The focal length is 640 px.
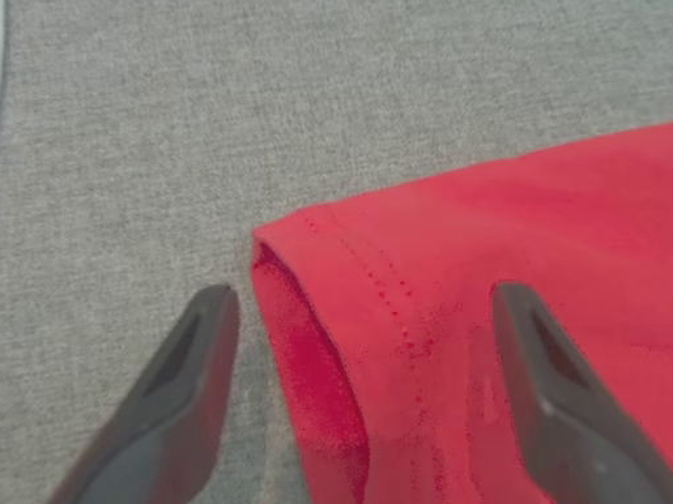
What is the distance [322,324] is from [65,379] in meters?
0.053

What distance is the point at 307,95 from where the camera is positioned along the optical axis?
6.20 inches

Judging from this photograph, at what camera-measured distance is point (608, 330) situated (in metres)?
0.136

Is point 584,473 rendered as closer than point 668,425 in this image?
Yes

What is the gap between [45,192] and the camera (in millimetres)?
146

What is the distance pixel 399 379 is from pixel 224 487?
0.041 m

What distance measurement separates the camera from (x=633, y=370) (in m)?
0.133

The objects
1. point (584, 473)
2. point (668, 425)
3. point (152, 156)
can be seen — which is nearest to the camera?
point (584, 473)

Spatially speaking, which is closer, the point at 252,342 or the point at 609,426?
the point at 609,426

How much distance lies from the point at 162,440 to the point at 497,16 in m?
0.141

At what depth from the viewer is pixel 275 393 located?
0.134 meters

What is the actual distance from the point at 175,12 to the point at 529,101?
0.305ft

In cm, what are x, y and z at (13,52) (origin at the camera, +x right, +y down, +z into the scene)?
(-7.8, -4.8, 15.9)

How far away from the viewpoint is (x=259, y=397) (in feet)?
0.436

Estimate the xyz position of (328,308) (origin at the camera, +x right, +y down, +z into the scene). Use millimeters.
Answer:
(-1, 11, 129)

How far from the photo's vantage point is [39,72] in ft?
0.516

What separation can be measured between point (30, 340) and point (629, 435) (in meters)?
0.116

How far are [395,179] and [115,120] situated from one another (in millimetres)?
67

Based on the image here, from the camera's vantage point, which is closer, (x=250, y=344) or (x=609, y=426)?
(x=609, y=426)

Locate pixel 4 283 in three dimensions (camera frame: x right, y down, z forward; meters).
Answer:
(-0.070, 0.007, 0.139)

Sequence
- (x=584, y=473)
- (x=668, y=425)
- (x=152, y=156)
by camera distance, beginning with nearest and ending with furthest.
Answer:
(x=584, y=473), (x=668, y=425), (x=152, y=156)

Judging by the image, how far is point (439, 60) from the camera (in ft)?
0.534

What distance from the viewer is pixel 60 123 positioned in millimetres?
152
